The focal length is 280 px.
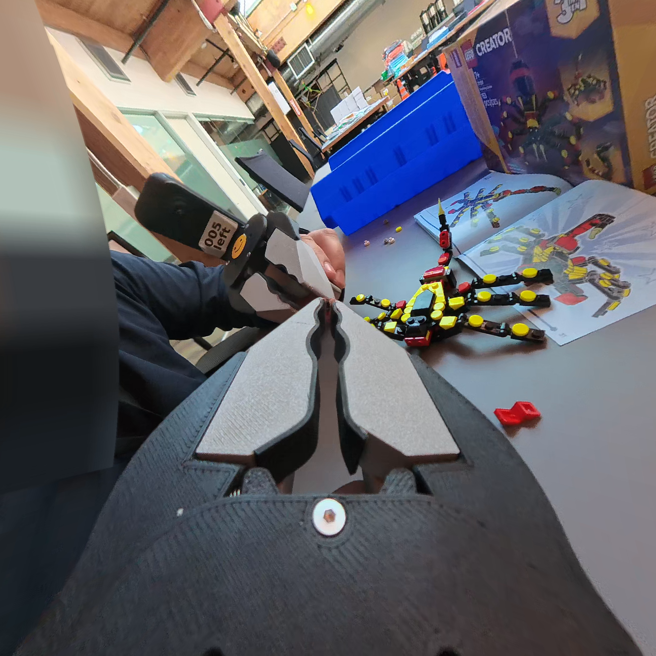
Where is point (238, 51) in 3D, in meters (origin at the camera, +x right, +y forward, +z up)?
(-1.350, 4.142, 4.157)

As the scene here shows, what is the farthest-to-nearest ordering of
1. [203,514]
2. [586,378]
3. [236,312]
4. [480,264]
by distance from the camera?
[236,312] → [480,264] → [586,378] → [203,514]

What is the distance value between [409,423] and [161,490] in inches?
2.29

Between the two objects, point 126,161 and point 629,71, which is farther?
point 126,161

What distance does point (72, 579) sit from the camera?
4.6cm

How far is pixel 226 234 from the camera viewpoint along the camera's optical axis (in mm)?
267

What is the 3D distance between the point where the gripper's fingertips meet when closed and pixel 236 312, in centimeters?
30.7

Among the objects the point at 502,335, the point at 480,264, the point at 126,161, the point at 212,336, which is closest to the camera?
the point at 502,335

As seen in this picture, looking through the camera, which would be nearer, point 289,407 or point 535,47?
point 289,407

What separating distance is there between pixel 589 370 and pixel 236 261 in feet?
0.85

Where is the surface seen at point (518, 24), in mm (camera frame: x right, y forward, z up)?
(126, 182, 201)

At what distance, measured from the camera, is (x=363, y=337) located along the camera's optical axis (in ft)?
0.34

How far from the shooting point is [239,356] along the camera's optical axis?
94 mm

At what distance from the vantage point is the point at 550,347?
15.5 cm

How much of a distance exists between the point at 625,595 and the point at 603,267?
0.541ft

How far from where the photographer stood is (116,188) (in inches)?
37.33

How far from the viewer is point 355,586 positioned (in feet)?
0.14

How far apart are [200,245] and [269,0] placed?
750.0 cm

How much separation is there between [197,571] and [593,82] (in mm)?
281

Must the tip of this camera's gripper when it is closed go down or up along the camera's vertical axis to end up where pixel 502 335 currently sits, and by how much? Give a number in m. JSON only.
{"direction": "down", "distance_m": 0.019}

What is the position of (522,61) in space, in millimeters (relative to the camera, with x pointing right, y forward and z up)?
(139, 197, 190)

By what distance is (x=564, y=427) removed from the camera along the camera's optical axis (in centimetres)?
12.7

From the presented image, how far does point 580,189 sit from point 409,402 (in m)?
0.25

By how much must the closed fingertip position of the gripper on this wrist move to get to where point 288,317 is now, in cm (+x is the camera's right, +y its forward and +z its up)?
(-2.7, 3.7, -0.7)

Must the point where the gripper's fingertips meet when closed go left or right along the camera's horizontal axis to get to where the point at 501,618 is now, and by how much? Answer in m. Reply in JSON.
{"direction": "right", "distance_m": 0.025}

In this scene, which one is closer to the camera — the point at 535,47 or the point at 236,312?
the point at 535,47

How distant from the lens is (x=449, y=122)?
1.188ft
